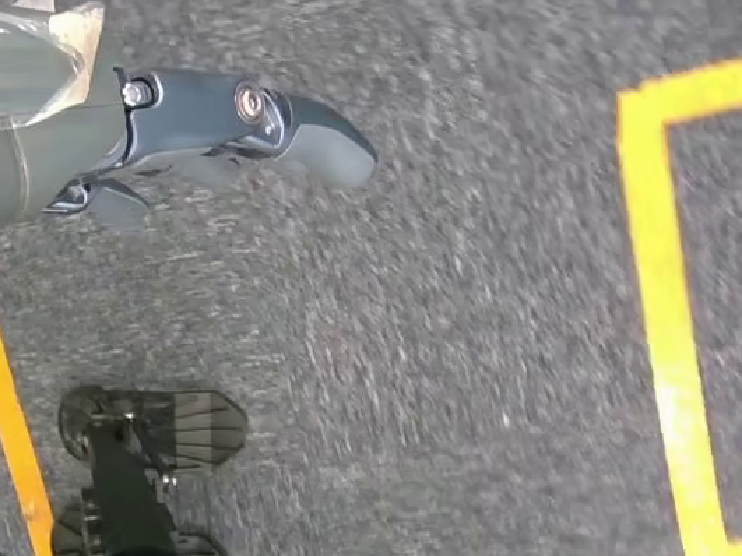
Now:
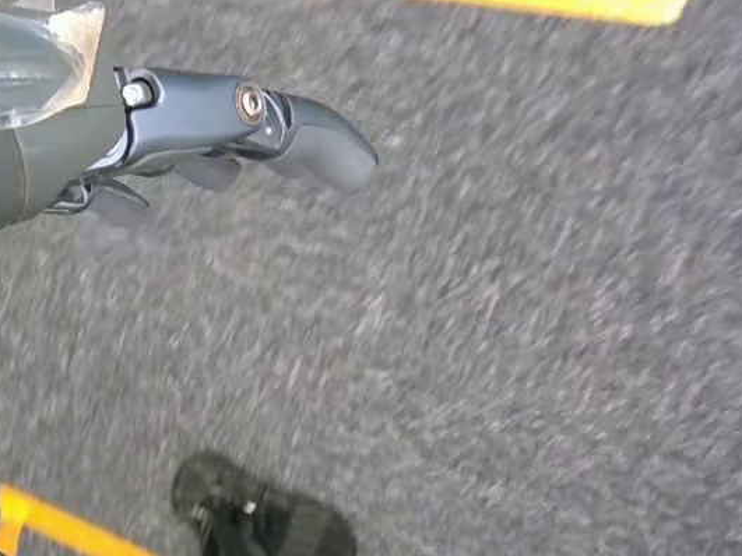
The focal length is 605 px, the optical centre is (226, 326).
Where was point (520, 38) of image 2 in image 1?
out of view
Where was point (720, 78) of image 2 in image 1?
out of view
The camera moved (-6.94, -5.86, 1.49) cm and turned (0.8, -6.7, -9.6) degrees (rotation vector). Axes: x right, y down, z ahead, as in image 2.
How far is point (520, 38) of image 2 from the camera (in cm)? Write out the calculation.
In image 1: out of view, so can't triangulate
Estimated depth ≈ 37.0 cm
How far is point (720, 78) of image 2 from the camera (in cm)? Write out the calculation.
In image 1: out of view, so can't triangulate
Estimated depth ≈ 34.3 cm
